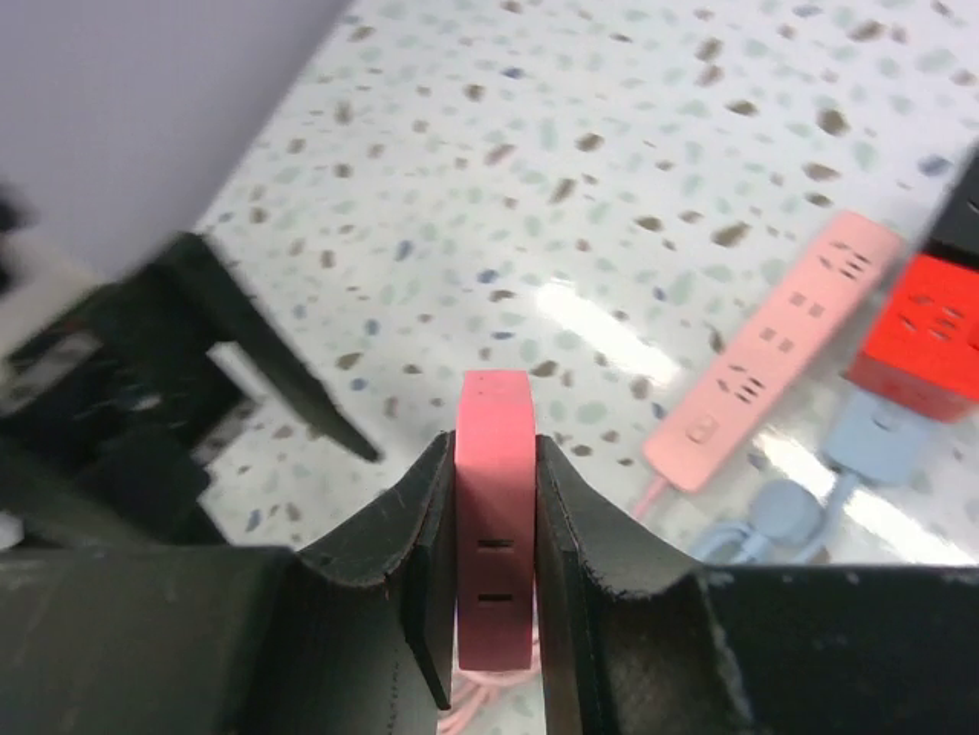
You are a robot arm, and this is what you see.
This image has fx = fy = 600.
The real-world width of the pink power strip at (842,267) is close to 0.043 m.
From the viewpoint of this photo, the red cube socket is 0.287 m away.
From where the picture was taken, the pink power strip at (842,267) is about 0.365 m away.
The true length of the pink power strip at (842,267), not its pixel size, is 0.209 m.
